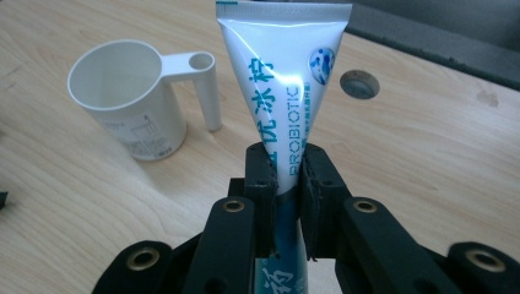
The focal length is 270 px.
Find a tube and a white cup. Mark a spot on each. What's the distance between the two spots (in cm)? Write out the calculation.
Tube: at (282, 36), depth ~ 8.2 cm
White cup: at (122, 75), depth ~ 24.7 cm
Offset across the image ~ 13.9 cm
Depth offset = 24.7 - 8.2 = 16.5 cm
Distance = sqrt(offset across the image**2 + depth offset**2) = sqrt(13.9**2 + 16.5**2) = 21.6 cm
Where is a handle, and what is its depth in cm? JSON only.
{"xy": [190, 65], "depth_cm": 22.0}
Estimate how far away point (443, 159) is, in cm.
28.5
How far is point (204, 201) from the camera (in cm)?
26.1
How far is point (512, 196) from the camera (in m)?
0.27
